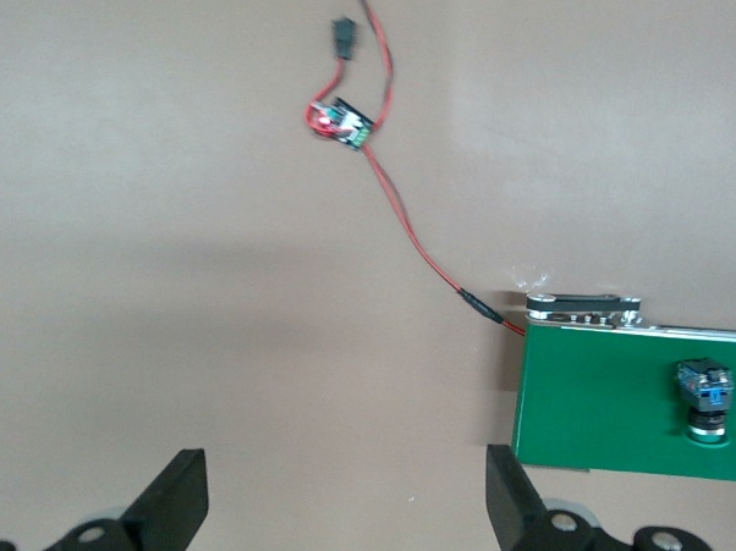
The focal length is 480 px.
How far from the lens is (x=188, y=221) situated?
53.6 cm

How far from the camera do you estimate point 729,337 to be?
17.87 inches

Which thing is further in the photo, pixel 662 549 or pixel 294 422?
pixel 294 422

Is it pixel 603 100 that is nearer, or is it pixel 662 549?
pixel 662 549

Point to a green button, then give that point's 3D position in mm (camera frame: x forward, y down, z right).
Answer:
(704, 402), at (427, 118, 313)

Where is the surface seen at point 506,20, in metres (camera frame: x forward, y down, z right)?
(0.474, -0.258, 0.140)

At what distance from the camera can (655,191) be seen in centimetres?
49.2

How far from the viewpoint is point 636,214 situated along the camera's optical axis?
0.498 meters

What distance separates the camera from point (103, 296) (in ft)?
1.837

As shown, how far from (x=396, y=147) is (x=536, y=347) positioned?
252mm

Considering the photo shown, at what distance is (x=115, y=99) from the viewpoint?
518mm

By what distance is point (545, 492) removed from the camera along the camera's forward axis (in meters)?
0.564

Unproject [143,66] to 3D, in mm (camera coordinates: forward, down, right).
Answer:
(509, -223, -239)

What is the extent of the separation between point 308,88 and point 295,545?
55.3 centimetres

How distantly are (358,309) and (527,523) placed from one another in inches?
17.01

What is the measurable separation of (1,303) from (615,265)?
2.335 ft

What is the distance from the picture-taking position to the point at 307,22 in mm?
488

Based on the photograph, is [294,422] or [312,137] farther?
[294,422]
